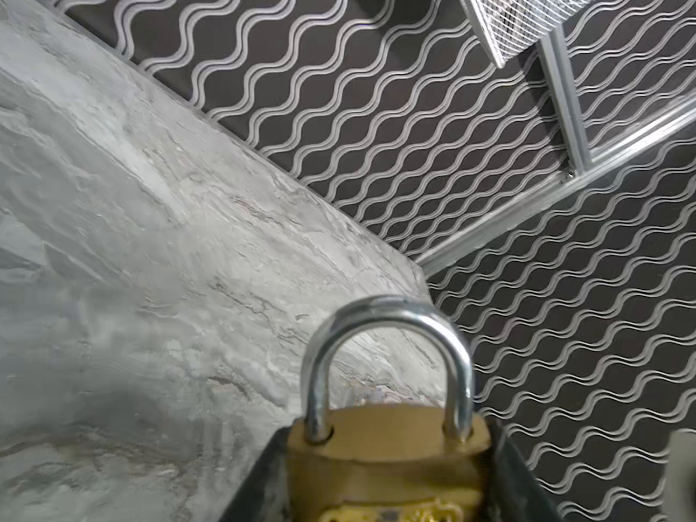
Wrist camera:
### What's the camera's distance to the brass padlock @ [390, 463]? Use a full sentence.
By my estimate, the brass padlock @ [390, 463] is 75 mm from the camera.

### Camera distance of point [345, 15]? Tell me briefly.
Point [345, 15] is at a depth of 424 mm.

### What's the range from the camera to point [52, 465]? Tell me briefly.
The camera sees point [52, 465] at a depth of 215 mm.

